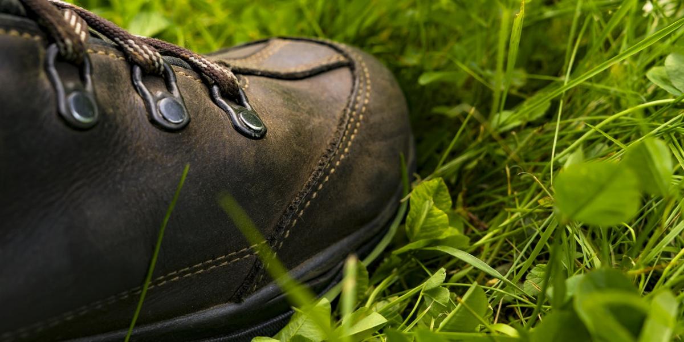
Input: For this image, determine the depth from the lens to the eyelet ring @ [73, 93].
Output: 21.8 centimeters
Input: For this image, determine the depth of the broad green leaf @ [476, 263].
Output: 26.0 centimeters
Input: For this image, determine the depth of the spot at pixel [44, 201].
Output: 21.5 centimeters
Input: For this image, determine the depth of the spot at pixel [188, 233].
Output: 24.0 centimeters
